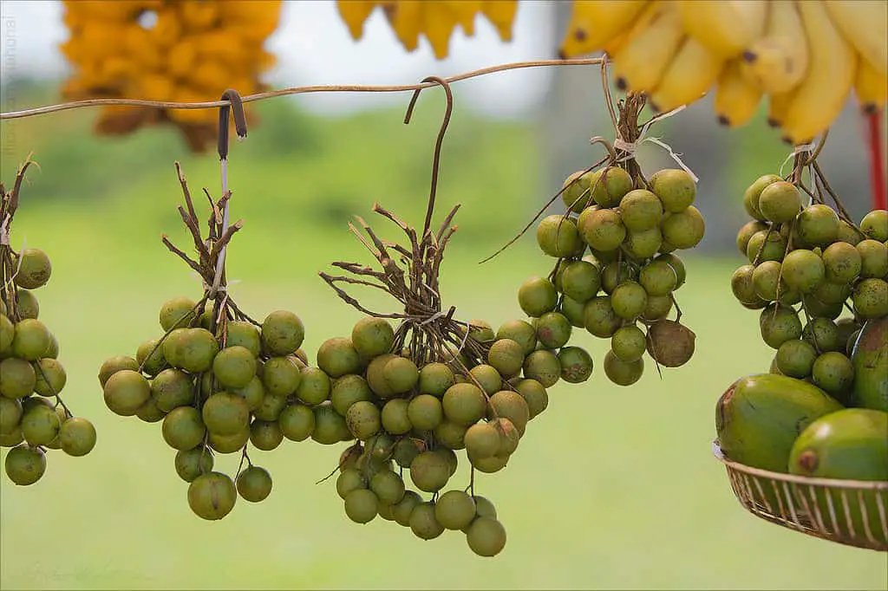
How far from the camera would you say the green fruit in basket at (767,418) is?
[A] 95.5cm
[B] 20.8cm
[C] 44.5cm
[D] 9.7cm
[A] 95.5cm
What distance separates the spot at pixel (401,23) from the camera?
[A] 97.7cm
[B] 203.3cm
[A] 97.7cm
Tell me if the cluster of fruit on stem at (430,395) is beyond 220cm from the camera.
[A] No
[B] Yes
[A] No
